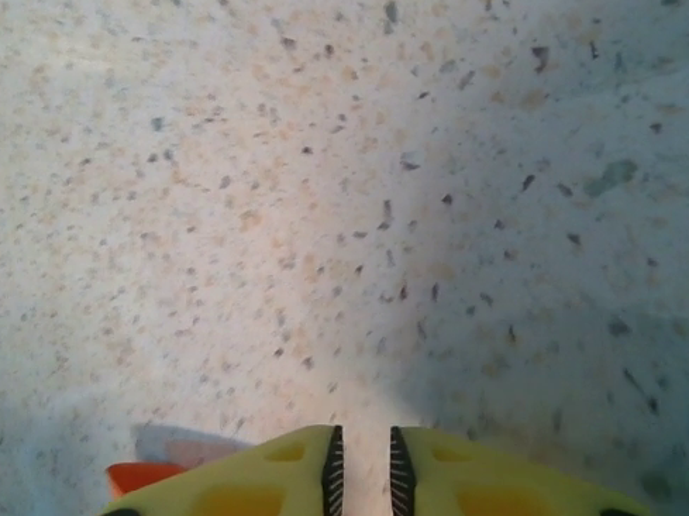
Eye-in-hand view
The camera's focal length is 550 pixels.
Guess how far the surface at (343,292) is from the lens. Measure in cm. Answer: The distance between the lens and the surface at (343,292) is 10.9 cm.
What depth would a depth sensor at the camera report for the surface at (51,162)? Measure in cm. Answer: The camera sees the surface at (51,162) at a depth of 17.8 cm.
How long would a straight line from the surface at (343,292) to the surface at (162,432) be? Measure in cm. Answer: The real-world distance between the surface at (343,292) and the surface at (162,432) is approximately 8.0 cm.
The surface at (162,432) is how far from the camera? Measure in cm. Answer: The estimated depth of the surface at (162,432) from the camera is 15.5 cm.
